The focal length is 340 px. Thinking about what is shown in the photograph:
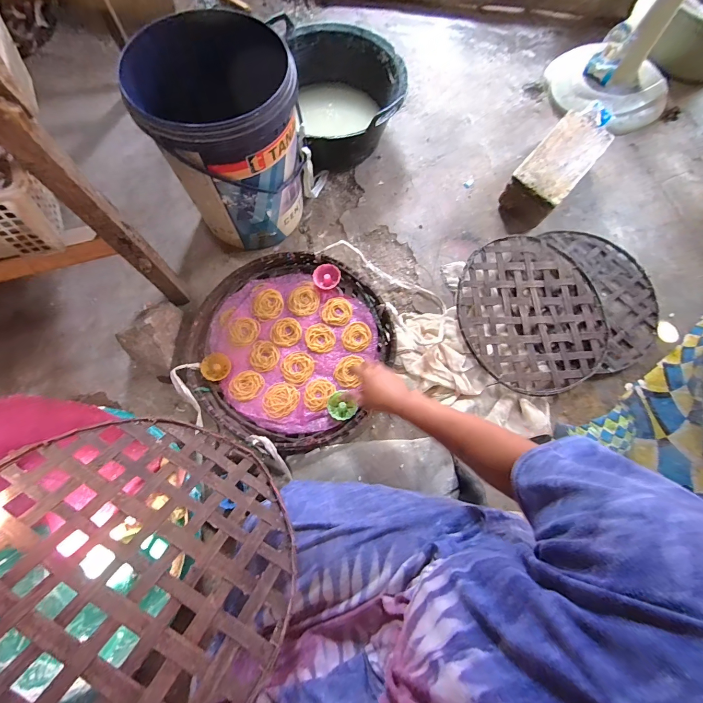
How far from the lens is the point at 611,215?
1029 mm

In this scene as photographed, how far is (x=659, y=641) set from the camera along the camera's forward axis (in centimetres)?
16.2

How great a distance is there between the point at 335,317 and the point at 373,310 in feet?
0.297

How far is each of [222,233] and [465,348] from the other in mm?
666

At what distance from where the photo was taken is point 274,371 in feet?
2.519

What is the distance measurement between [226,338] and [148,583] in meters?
0.502

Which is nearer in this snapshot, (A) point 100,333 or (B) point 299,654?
(B) point 299,654

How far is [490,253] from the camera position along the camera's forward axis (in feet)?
2.901

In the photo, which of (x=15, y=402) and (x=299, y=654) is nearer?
(x=299, y=654)

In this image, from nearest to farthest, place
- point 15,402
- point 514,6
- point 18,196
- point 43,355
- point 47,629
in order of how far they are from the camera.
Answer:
point 47,629 → point 18,196 → point 15,402 → point 43,355 → point 514,6

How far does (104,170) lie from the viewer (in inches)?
39.52

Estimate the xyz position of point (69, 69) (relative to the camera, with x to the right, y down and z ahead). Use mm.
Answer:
(-972, -970, 1181)

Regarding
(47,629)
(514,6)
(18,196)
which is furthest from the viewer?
(514,6)

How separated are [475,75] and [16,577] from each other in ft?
5.322

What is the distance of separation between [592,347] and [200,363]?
948mm

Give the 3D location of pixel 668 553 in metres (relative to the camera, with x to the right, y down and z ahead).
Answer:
(0.166, 0.106, 0.179)

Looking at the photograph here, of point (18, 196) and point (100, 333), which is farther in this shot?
point (100, 333)

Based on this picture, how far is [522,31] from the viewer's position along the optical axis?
4.000ft

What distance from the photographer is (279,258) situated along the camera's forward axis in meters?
0.825

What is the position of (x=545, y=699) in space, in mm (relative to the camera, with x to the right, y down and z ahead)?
(108, 195, 192)

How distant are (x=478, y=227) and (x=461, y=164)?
0.747 ft

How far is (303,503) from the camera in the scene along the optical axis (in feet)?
1.806

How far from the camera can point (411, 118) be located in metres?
1.086
